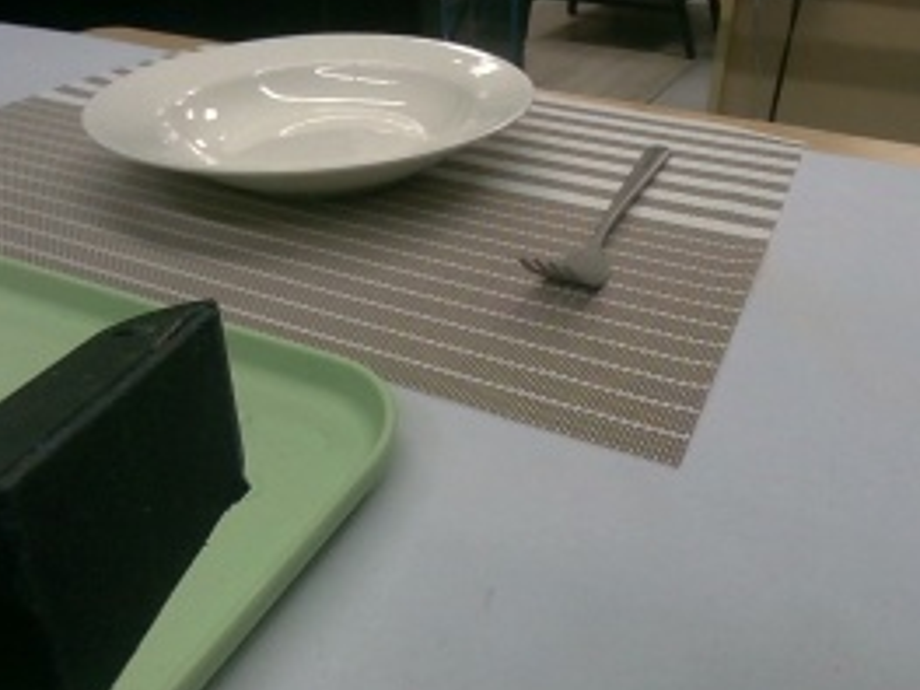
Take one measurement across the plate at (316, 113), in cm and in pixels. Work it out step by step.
Real size ≈ 19.8 cm
Edges: (85, 115), (522, 115)
Size in pixels = 522 − 85 = 437 px
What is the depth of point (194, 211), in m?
0.342
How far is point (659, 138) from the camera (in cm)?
43.6
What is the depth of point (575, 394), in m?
0.242
